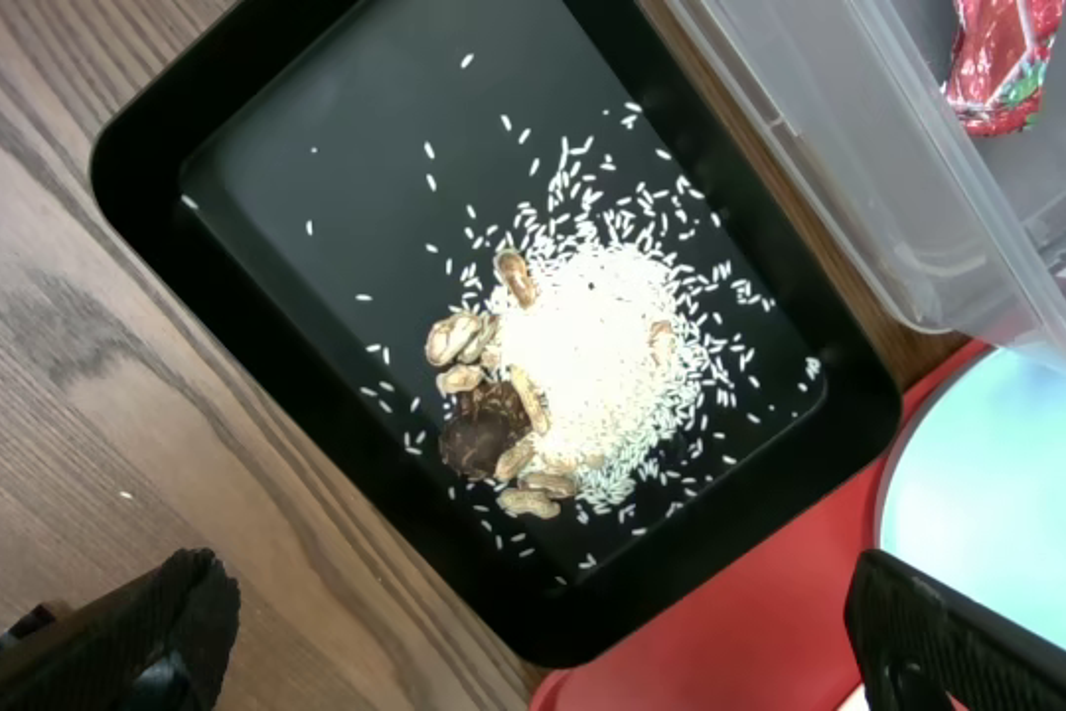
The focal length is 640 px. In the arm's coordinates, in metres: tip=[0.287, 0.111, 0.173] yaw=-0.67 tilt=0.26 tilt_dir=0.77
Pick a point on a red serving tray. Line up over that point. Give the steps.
Red serving tray: at (745, 648)
Spot straight below the gripper: (525, 353)
Error right in the image ≈ 0.108 m
Error up in the image ≈ -0.148 m
Image right, in the arm's axes = (cos(yaw), sin(yaw)) = (cos(-0.67), sin(-0.67)) = (0.784, -0.621)
Image up, in the arm's axes = (-sin(yaw), cos(yaw)) = (0.621, 0.784)
Move = error right * image right + error up * image up = 0.108 * (0.784, -0.621) + (-0.148) * (0.621, 0.784) = (-0.007, -0.183) m
New position = tip + move = (0.287, 0.111) + (-0.007, -0.183) = (0.280, -0.072) m
Distance to move = sqrt((-0.007)^2 + (-0.183)^2) = 0.183 m
Lined up before the move (within 0.02 m)? 0.183 >= 0.02, so no
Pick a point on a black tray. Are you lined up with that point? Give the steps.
Black tray: at (285, 121)
Spot straight below the gripper: (525, 353)
Error right in the image ≈ -0.095 m
Error up in the image ≈ 0.092 m
Image right, in the arm's axes = (cos(yaw), sin(yaw)) = (cos(-0.67), sin(-0.67)) = (0.784, -0.621)
Image up, in the arm's axes = (-sin(yaw), cos(yaw)) = (0.621, 0.784)
Move = error right * image right + error up * image up = -0.095 * (0.784, -0.621) + 0.092 * (0.621, 0.784) = (-0.017, 0.131) m
New position = tip + move = (0.287, 0.111) + (-0.017, 0.131) = (0.270, 0.242) m
Distance to move = sqrt((-0.017)^2 + 0.131^2) = 0.132 m
Lined up (within 0.02 m)? 0.132 >= 0.02, so no
